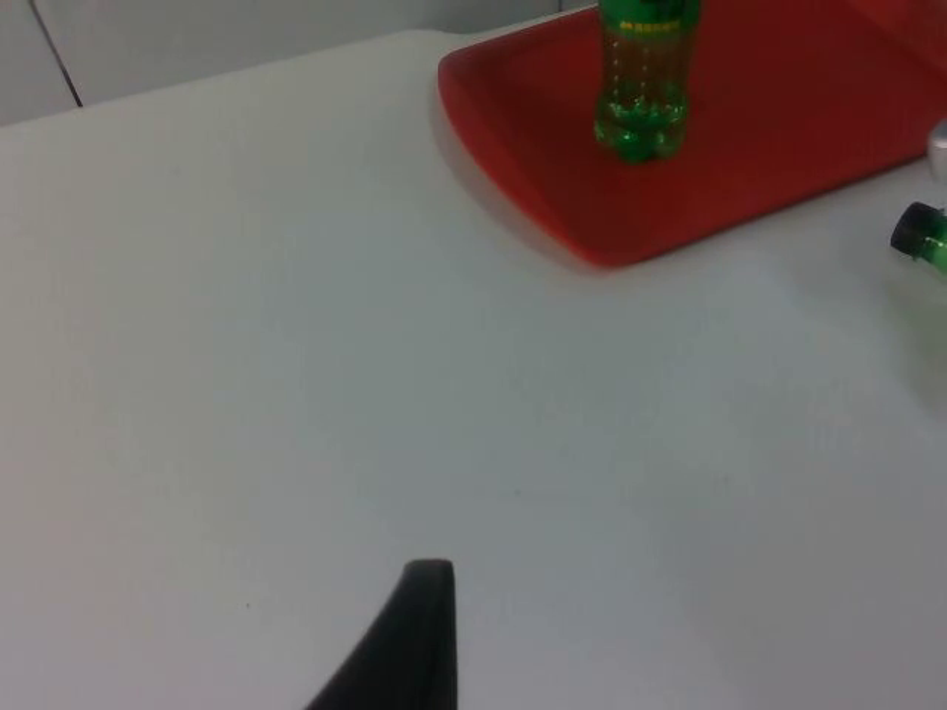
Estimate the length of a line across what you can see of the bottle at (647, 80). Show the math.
Real size ≈ 5.1 cm
Edge pixels: (604, 79), (685, 82)
Apparent size = √((685 - 604)² + (82 - 79)²) = 81 px
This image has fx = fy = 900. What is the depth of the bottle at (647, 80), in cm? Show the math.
Depth = focal length × real size / apparent size = 900 × 5.1 / 81 = 56.7 cm
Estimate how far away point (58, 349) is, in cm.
54.2
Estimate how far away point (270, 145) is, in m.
0.66
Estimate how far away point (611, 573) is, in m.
0.43
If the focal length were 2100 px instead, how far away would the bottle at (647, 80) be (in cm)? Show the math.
Depth = focal length × real size / apparent size = 2100 × 5.1 / 81 = 132.2 cm
